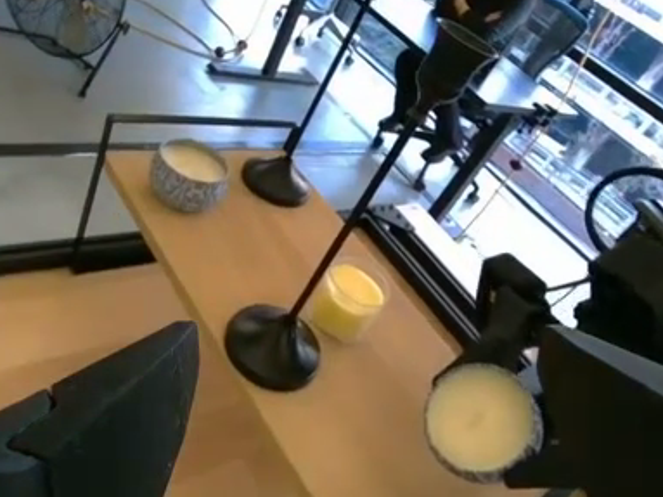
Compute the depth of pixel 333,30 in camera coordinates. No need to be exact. about 3.90 meters
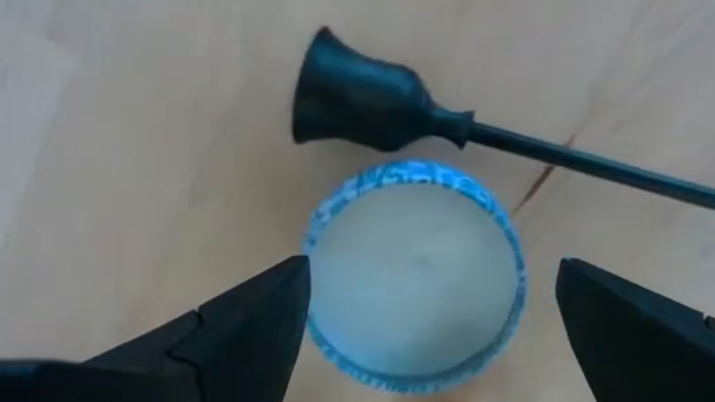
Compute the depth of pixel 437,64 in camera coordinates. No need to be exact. about 0.13 meters
